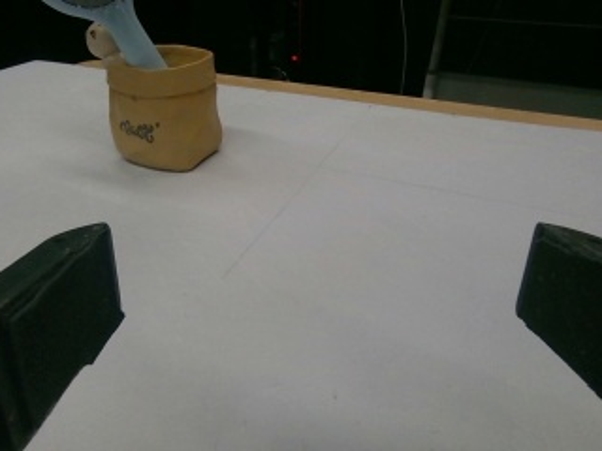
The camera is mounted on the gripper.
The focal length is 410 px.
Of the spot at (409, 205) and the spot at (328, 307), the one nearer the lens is the spot at (328, 307).
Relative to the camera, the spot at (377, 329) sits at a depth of 18.6 cm.
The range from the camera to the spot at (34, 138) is 36.2 cm.
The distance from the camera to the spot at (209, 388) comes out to 16.1 cm.
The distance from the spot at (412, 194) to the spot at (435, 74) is 145.7 cm.
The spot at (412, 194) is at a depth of 28.0 cm.
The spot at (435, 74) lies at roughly 155.9 cm from the camera.
